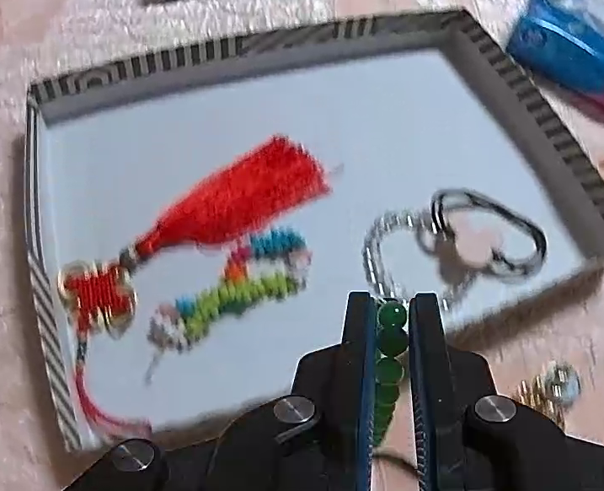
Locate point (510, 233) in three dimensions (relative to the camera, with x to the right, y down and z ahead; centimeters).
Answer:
(13.0, -0.6, 30.7)

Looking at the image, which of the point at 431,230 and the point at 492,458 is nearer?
the point at 492,458

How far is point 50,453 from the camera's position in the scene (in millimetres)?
227

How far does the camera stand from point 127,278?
10.59 inches

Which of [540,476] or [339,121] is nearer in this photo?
[540,476]

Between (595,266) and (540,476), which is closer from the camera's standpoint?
(540,476)

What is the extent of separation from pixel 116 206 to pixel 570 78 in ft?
1.172

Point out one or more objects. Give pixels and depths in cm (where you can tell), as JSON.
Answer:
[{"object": "multicoloured bead bracelet", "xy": [243, 286]}, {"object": "green bead bracelet", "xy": [389, 366]}, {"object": "silver chain", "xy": [372, 255]}, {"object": "red tassel knot", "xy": [234, 196], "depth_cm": 30.1}]

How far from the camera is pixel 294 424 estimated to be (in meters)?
0.083

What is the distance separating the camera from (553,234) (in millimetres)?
308

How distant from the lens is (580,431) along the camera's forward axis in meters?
0.246

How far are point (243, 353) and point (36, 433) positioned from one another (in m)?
0.120

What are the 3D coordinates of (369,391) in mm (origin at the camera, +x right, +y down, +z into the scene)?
(12, 27, 93)

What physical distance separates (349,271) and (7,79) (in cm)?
29.8

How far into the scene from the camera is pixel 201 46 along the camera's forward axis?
0.323m

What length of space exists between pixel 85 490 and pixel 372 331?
0.223ft

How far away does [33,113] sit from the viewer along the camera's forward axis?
29.3cm

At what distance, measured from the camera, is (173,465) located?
0.079m
